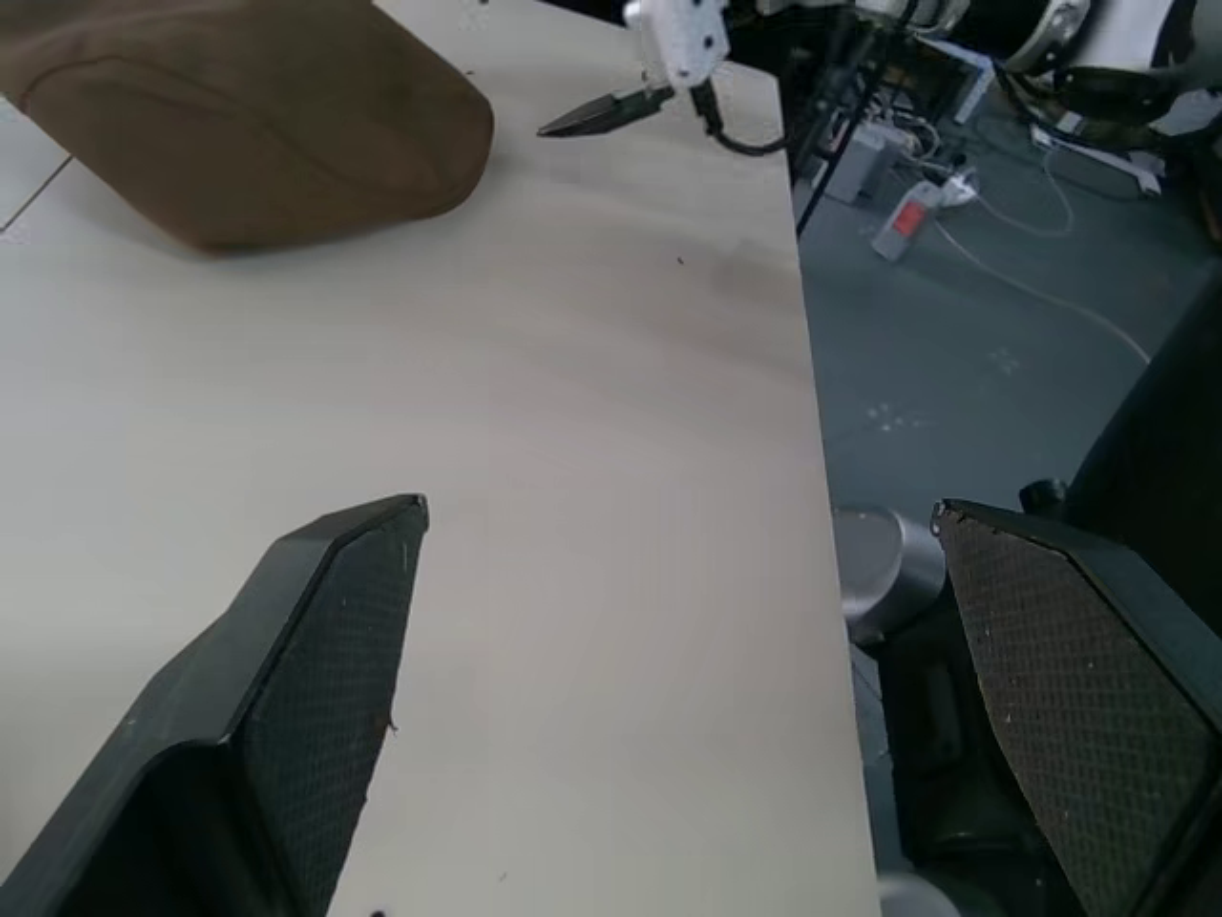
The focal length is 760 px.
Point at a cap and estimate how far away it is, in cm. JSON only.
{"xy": [231, 117], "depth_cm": 32.1}
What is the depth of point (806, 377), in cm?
41.8
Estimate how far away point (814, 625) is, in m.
0.32
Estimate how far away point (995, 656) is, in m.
0.09
